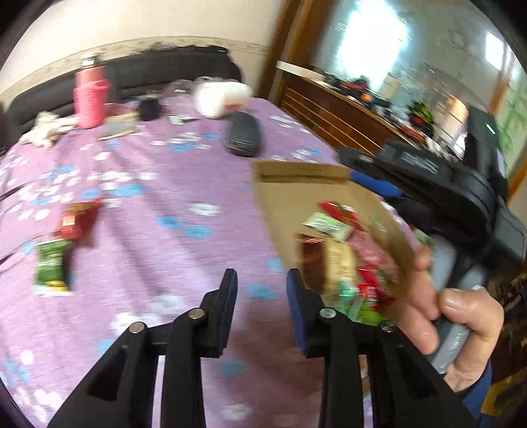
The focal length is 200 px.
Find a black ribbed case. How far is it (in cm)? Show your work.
Location: (244, 135)
Endpoints: (226, 131), (262, 138)
Size in pixels = √((262 - 226)² + (138 - 131)²) = 37 px
Physical size ≈ 6.4 cm
Distance = focal length × physical size / size in pixels = 200 × 6.4 / 37 = 34.6 cm
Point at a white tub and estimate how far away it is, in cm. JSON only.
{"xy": [221, 95], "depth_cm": 36.8}
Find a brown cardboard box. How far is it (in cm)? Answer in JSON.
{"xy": [290, 188], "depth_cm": 31.2}
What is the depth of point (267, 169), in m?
0.29
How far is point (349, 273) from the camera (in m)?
0.22
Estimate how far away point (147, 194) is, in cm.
22.8
